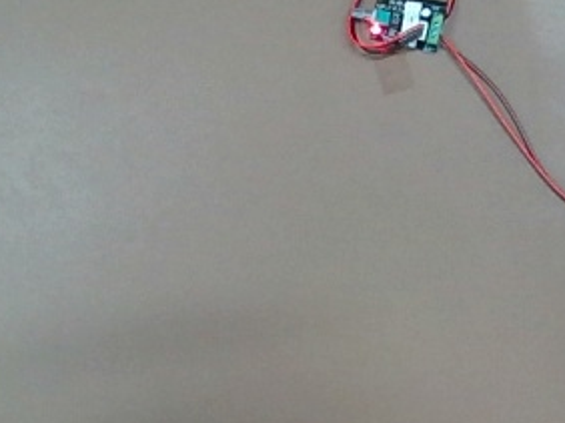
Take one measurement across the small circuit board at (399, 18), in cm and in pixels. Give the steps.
Actual span ≈ 4.9 cm
Edges: (373, 13), (442, 28)
Span in pixels = √((442 - 373)² + (28 - 13)²) = 71 px
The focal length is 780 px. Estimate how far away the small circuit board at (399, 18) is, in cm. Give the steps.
Distance = focal length · actual span / span in pixels = 780 · 4.9 / 71 = 53.8 cm
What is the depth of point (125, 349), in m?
0.609
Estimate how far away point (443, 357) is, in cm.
58.9
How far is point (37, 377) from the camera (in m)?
0.618
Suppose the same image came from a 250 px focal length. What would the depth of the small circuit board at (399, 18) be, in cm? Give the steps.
Distance = focal length · actual span / span in pixels = 250 · 4.9 / 71 = 17.3 cm
